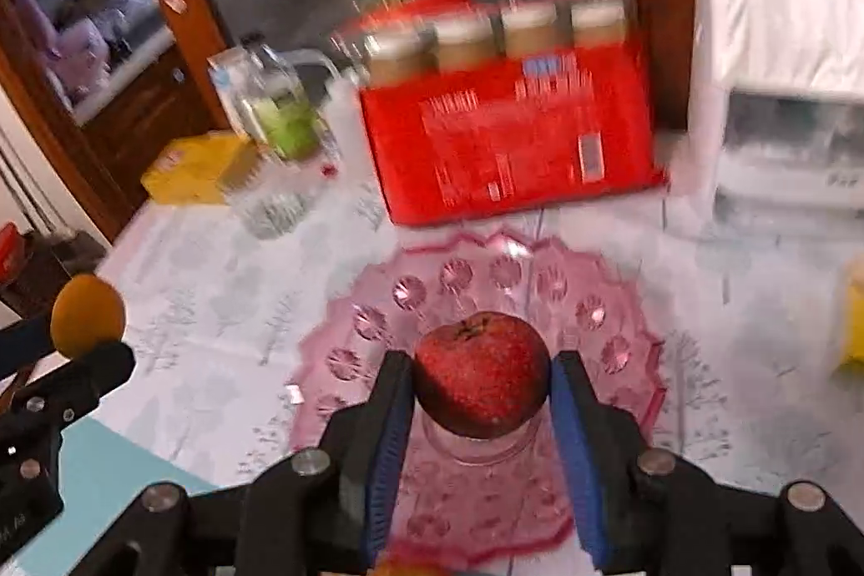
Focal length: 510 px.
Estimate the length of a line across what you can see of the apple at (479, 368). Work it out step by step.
Real size ≈ 2.9 cm
Edges: (462, 321), (504, 433)
Apparent size = sqrt((504 - 462)^2 + (433 - 321)^2) = 120 px
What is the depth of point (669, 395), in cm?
37.6
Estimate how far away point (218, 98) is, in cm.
77.6
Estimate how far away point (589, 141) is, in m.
0.48
